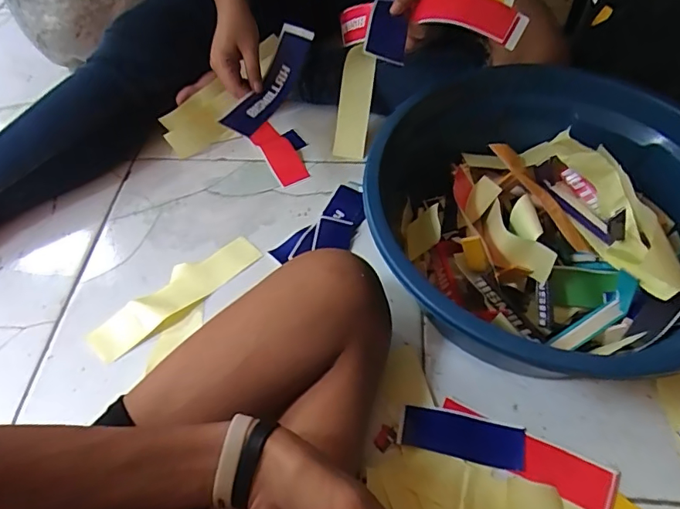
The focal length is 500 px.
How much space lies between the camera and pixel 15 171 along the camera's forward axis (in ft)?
2.066

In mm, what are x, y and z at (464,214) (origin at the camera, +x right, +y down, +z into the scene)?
(138, -45, 555)

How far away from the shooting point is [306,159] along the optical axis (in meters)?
0.688

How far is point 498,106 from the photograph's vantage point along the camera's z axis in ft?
1.864

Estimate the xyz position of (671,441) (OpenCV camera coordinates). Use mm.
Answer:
(302, 171, 455)

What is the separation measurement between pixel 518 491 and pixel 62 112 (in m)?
0.658

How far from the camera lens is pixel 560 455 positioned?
451 mm

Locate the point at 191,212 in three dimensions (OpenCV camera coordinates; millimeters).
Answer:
(-189, -53, 641)

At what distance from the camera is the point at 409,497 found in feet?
1.405

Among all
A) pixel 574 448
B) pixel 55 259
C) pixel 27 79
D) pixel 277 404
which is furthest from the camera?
pixel 27 79

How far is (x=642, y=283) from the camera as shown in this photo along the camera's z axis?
0.451m

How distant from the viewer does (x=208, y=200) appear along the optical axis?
64.9 cm

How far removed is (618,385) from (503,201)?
21.9cm

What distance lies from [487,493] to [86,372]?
411mm

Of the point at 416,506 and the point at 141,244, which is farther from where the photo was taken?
the point at 141,244

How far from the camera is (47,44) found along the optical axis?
789mm

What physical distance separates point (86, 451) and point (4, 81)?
0.825 metres

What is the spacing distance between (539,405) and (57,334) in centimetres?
50.3

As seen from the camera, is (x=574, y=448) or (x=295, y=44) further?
(x=295, y=44)

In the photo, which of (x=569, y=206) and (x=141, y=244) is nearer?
(x=569, y=206)

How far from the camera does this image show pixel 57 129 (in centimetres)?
63.0

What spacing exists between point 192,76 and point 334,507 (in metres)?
0.587

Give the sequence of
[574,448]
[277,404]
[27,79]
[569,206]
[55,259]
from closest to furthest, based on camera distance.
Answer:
[277,404]
[574,448]
[569,206]
[55,259]
[27,79]
